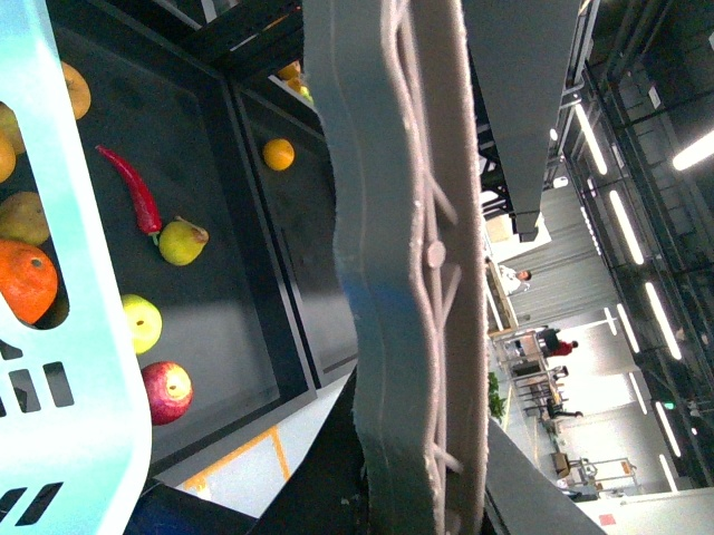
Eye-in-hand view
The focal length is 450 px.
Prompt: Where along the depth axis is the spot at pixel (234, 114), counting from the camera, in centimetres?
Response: About 97.3 cm.

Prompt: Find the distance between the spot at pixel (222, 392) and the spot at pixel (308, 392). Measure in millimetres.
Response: About 196 mm.

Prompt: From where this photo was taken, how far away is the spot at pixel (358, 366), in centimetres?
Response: About 6.7 cm.

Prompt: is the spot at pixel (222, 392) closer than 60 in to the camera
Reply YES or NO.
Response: YES.

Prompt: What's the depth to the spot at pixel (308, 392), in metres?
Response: About 0.886 m.

